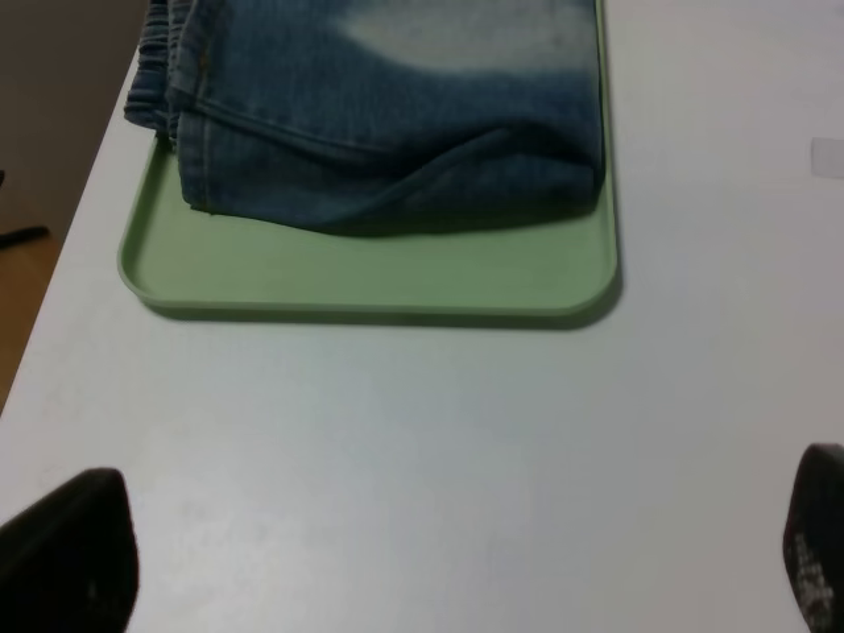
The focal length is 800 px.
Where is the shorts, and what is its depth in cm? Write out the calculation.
Location: (397, 119)
Edges: (125, 116), (599, 116)
Span in the image = 599 - 125 = 474 px
Actual span ≈ 25.3 cm
Depth = focal length · actual span / span in the image = 800 · 25.3 / 474 = 42.7 cm
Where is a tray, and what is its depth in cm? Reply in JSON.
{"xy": [371, 282], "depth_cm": 40.0}
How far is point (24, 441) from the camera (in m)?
0.370
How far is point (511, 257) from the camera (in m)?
0.402
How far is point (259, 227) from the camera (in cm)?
42.2
